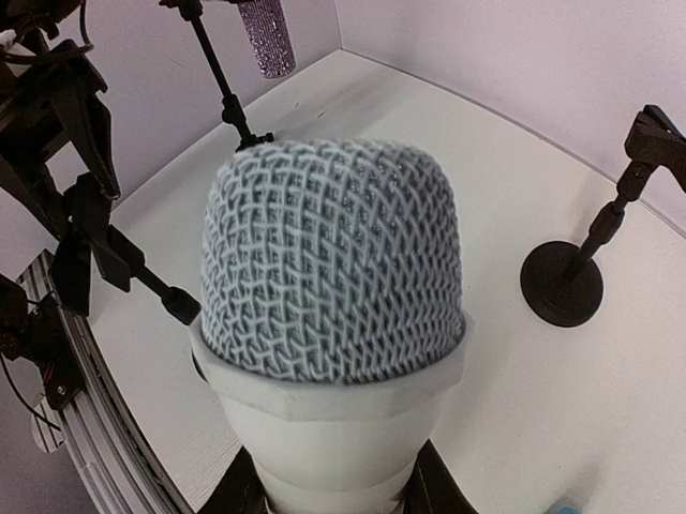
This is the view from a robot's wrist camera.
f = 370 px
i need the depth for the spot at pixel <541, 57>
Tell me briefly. Maybe 0.432 m.
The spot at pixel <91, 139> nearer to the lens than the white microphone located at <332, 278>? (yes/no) No.
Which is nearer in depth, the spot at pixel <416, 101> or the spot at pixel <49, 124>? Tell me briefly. The spot at pixel <49, 124> is closest.
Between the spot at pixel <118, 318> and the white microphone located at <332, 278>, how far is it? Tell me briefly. About 0.524 m apart.
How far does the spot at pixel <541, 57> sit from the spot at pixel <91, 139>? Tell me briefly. ~0.565 m
